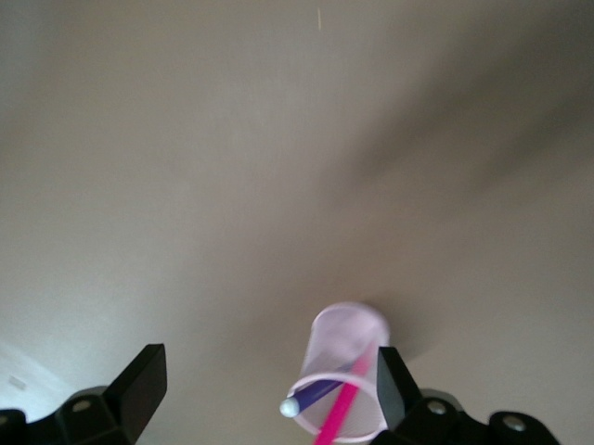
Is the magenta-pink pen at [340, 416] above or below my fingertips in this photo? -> In the photo, the magenta-pink pen at [340, 416] is below the fingertips.
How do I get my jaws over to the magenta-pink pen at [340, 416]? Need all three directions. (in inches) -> It's 2.0 inches to the right, 5.7 inches down and 6.3 inches forward.
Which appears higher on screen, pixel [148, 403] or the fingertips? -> In the photo, the fingertips appear higher than pixel [148, 403].
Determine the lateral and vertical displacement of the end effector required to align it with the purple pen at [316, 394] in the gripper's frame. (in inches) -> The sideways and vertical offset from the gripper's axis to the purple pen at [316, 394] is 1.1 inches to the right and 4.4 inches down.
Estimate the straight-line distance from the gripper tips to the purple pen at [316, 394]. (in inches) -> That's about 7.4 inches.
